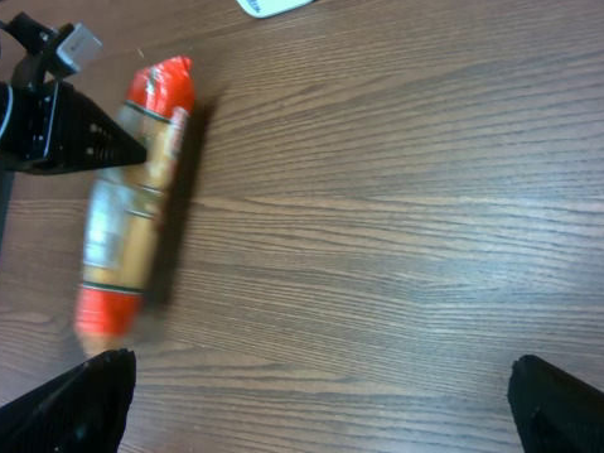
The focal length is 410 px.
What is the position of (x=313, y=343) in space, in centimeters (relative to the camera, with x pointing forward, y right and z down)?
(38.6, 1.1, 11.0)

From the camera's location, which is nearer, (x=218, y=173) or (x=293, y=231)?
(x=293, y=231)

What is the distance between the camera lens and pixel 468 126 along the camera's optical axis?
0.347m

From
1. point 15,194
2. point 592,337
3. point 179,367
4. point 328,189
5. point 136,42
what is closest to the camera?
point 592,337

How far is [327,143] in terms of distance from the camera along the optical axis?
1.347ft

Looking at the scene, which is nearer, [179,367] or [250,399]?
[250,399]

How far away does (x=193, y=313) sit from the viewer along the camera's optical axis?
0.459 metres

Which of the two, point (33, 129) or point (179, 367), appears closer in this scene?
point (33, 129)

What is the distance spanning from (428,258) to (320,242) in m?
0.104

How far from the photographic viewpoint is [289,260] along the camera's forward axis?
412 mm

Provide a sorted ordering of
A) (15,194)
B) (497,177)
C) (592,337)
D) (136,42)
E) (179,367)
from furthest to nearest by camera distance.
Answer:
(15,194) > (136,42) > (179,367) > (497,177) > (592,337)

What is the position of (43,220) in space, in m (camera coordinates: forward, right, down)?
(0.618, -0.380, -0.009)

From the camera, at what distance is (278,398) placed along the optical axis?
395 millimetres

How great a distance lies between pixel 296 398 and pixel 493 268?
0.701ft

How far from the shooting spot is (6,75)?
729 millimetres

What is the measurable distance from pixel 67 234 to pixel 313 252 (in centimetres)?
38.6

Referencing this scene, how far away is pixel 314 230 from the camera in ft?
1.321

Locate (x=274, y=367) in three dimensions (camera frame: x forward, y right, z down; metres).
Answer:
(0.402, -0.026, 0.138)

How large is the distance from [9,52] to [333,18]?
0.635 metres

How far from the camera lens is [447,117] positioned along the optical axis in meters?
0.357

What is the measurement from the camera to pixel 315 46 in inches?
17.07

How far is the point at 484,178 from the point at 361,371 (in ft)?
0.649

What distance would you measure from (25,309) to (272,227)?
0.427 metres
